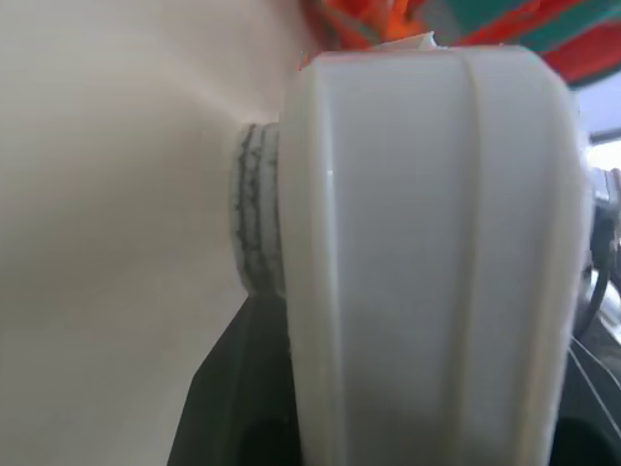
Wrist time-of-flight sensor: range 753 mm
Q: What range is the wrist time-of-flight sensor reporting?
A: The wrist time-of-flight sensor is reporting a range of 753 mm.
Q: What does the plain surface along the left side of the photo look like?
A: Smooth, pale and beige-grey
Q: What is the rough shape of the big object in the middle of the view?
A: A long block with rounded edges
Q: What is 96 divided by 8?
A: 96 divided by 8 is 12.
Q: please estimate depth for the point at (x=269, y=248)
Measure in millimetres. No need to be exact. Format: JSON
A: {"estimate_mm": 68}
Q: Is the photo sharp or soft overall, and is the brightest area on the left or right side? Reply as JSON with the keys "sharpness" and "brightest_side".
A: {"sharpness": "soft", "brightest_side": "right"}
